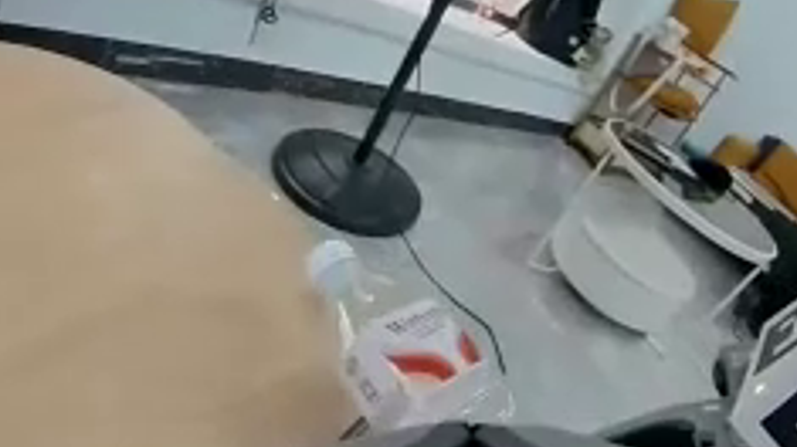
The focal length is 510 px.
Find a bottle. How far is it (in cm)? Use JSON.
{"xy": [408, 364], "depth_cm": 24.0}
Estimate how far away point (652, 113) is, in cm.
259.2
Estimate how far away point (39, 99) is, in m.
0.347
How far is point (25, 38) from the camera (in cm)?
94.3
